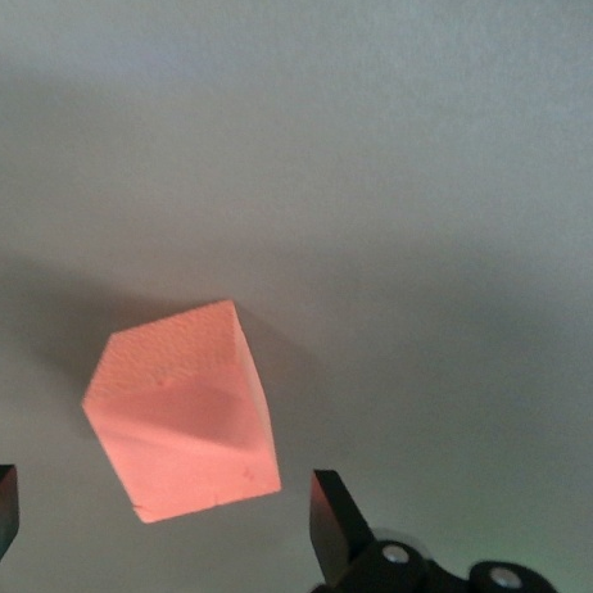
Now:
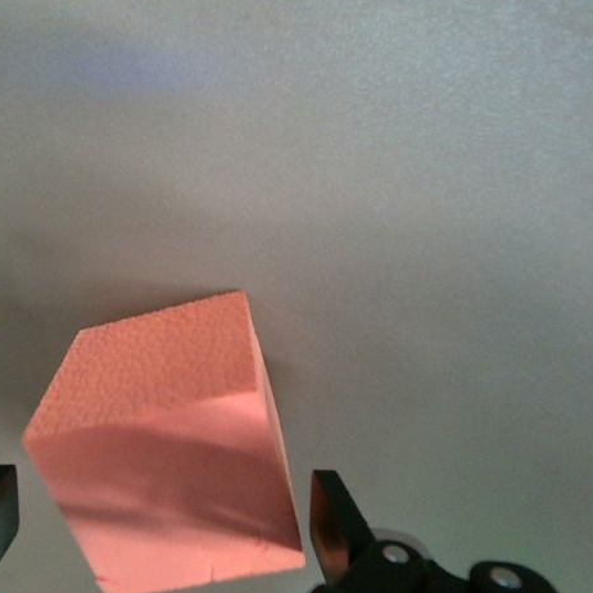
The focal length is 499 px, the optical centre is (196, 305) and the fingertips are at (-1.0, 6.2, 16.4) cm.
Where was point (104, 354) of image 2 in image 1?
[132, 348]
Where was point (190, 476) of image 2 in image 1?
[197, 426]
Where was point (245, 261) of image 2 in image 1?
[232, 277]
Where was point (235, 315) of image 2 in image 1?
[225, 316]
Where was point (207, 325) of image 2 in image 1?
[204, 325]
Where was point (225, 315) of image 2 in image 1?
[218, 317]
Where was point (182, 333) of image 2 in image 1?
[187, 331]
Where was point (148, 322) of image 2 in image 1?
[162, 325]
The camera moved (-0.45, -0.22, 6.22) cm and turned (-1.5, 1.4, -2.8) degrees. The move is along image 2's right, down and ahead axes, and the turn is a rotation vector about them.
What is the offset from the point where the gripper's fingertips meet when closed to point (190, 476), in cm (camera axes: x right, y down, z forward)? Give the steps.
Same point in image 1: (197, 426)
Lens distortion: small
With the camera's turn undone = (197, 426) rotated by (1.5, -1.4, 2.8) degrees = (179, 412)
Parallax in y = 412 - 476 = -64 px
Pixels from centre = 412 - 305 = 107 px
Depth = (focal length * move down - pixels from centre * move ahead) / parallax = (499 * (-0.22) - 107 * 6.22) / (-64) = (-109.78 - 665.54) / (-64) = -775.32 / (-64) = 12.1 cm
Right of the camera = (x - centre x) * depth / focal length = (190 - 196) * 12.1 / 499 = -0.1 cm
Down from the camera = (y - centre y) * depth / focal length = (476 - 305) * 12.1 / 499 = 4.1 cm
From the fingertips = (right, down, depth) - fingertips = (-0.1, 4.1, 12.1) - (-1.0, 6.2, 16.4) = (0.9, -2.1, -4.3) cm
Between the fingers? no
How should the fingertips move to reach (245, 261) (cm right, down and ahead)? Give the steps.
Same point in image 1: (232, 277)
Lens distortion: small
With the camera's turn undone = (232, 277) rotated by (1.5, -1.4, 2.8) degrees = (221, 265)
Parallax in x = 221 - 245 = -24 px
Pixels from centre = 221 - 196 = 25 px
Depth = (focal length * move right - pixels from centre * move ahead) / parallax = (499 * (-0.45) - 25 * 6.22) / (-24) = (-224.55 - 155.5) / (-24) = -380.05 / (-24) = 15.8 cm
Right of the camera = (x - centre x) * depth / focal length = (245 - 196) * 15.8 / 499 = 1.6 cm
Down from the camera = (y - centre y) * depth / focal length = (261 - 305) * 15.8 / 499 = -1.4 cm
From the fingertips = (right, down, depth) - fingertips = (1.6, -1.4, 15.8) - (-1.0, 6.2, 16.4) = (2.6, -7.6, -0.6) cm
Between the fingers? no
